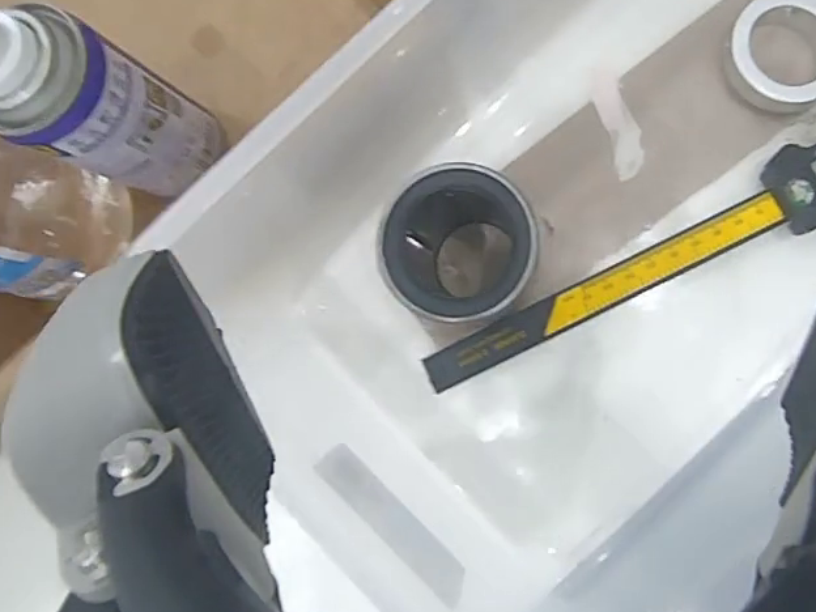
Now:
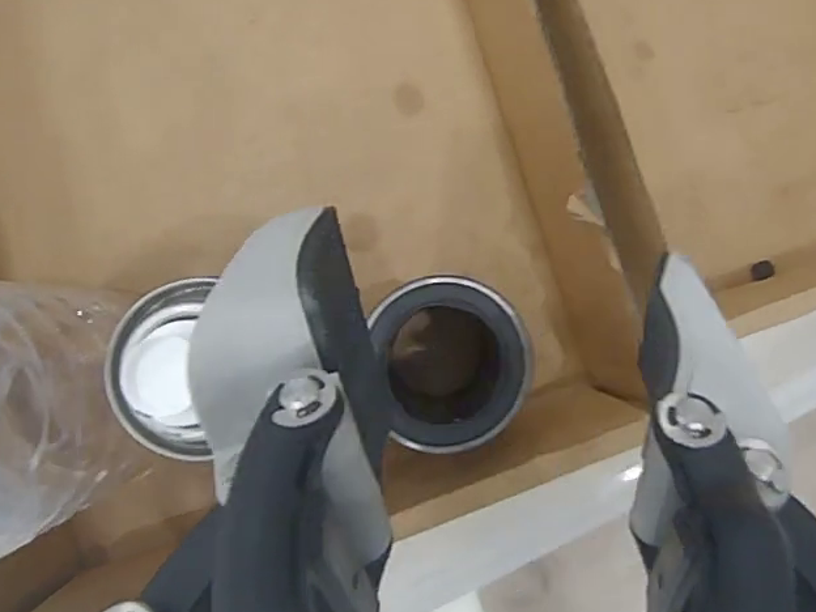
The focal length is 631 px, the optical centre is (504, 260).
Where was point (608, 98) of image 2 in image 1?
out of view
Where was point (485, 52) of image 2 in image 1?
out of view
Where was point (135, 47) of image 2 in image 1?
out of view
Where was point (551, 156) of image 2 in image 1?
out of view
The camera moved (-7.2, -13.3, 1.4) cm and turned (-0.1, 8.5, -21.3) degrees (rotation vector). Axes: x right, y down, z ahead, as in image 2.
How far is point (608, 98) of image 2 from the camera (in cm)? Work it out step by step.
In image 1: out of view, so can't triangulate
Depth by eye ≈ 19.9 cm
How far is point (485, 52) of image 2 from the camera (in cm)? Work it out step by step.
In image 1: out of view, so can't triangulate
Depth by eye ≈ 24.6 cm
